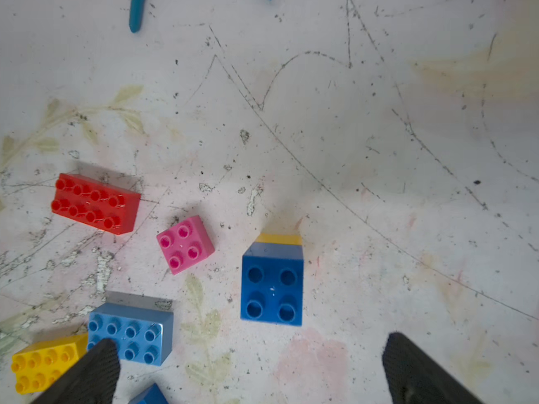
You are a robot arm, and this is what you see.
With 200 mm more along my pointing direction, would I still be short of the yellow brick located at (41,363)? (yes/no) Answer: no
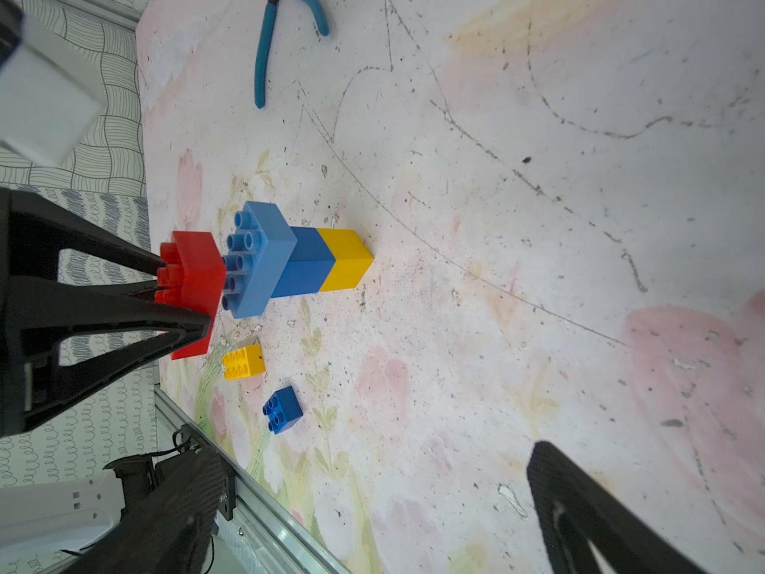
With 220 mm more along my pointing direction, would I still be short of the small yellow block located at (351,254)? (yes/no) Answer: no
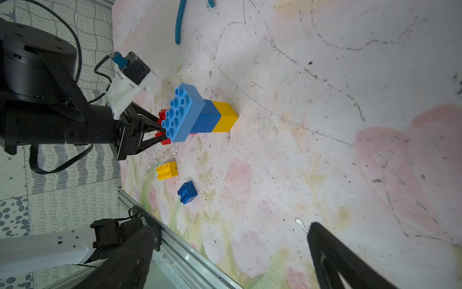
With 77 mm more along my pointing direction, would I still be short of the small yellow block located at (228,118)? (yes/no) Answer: yes
